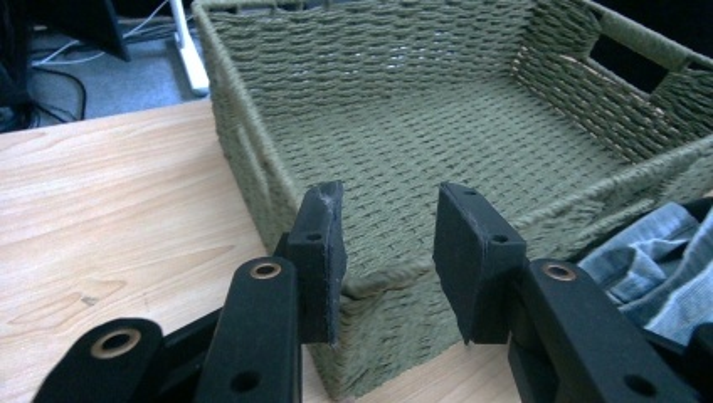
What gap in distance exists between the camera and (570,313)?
60 mm

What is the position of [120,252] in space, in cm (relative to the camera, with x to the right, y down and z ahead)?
(-16.6, 3.6, 25.4)

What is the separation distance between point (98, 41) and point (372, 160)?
1516 mm

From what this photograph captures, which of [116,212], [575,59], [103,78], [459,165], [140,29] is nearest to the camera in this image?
[116,212]

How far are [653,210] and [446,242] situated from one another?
0.706 feet

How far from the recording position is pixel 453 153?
364 millimetres

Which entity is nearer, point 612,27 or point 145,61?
point 612,27

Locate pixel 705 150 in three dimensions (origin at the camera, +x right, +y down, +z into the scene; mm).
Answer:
(204, -30, 212)

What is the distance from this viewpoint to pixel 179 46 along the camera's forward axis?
62.81 inches

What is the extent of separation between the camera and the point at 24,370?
0.656 feet

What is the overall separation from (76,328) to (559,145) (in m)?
0.45

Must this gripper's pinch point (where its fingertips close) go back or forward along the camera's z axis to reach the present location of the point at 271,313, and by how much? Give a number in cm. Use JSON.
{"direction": "back", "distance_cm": 5.2}

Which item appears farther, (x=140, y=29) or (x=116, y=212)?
(x=140, y=29)

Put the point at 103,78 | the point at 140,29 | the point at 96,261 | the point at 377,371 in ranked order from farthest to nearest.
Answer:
the point at 140,29
the point at 103,78
the point at 96,261
the point at 377,371

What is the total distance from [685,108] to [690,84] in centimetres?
2.0

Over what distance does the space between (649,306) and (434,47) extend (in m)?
0.32

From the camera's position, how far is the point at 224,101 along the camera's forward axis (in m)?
0.24

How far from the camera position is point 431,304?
16.2 centimetres

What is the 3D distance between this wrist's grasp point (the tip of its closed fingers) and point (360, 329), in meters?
0.05

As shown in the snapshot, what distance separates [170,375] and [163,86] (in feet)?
5.42

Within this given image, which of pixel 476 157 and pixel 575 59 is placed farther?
pixel 575 59

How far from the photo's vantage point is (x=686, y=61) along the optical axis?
0.32 metres

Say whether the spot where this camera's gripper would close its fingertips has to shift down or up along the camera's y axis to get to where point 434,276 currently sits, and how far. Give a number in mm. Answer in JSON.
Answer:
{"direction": "down", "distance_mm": 19}

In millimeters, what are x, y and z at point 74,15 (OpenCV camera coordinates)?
(-1057, -700, 1359)

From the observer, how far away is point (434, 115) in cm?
40.7

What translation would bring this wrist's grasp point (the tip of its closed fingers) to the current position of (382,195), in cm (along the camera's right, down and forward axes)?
(1.3, -1.3, 20.4)

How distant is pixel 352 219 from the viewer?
0.29 meters
